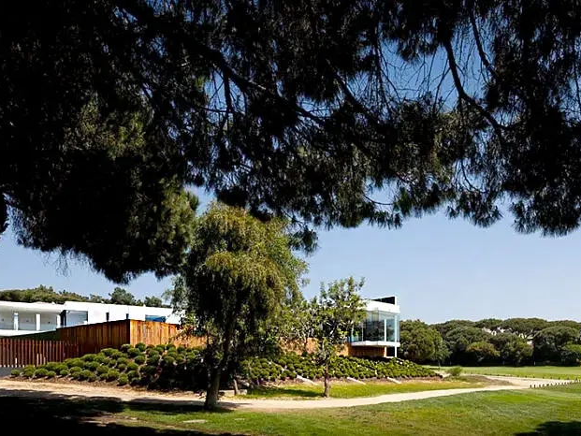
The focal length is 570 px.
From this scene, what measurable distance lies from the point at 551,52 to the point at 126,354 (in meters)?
17.8

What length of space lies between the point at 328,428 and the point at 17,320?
3920cm

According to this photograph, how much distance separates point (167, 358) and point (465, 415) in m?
9.79

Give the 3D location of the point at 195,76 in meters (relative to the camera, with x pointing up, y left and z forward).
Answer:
(1.74, 1.17, 7.00)

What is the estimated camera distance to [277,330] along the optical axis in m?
14.4

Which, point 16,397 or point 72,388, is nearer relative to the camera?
point 16,397

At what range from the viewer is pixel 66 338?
901 inches

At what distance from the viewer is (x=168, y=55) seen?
640cm

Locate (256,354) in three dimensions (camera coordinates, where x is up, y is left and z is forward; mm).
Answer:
(-3358, 832, 14111)

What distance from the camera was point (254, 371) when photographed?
20868 mm

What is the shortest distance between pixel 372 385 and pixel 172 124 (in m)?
21.0

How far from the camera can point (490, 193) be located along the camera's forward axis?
702cm

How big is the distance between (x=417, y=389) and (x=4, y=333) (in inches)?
1187

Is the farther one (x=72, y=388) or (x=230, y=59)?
(x=72, y=388)

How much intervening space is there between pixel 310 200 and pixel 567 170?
10.4 feet

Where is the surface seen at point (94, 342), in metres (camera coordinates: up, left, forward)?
(-4.67, 7.32, 21.28)

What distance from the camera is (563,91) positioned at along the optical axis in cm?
563

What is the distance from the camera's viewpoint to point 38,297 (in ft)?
199

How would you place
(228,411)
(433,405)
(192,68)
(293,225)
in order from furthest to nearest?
(433,405) > (228,411) > (293,225) > (192,68)

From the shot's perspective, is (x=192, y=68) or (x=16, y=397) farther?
(x=16, y=397)

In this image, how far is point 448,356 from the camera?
58.7 metres

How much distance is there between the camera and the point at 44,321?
4622 cm

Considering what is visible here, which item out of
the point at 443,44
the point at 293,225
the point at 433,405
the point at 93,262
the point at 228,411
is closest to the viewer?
the point at 443,44
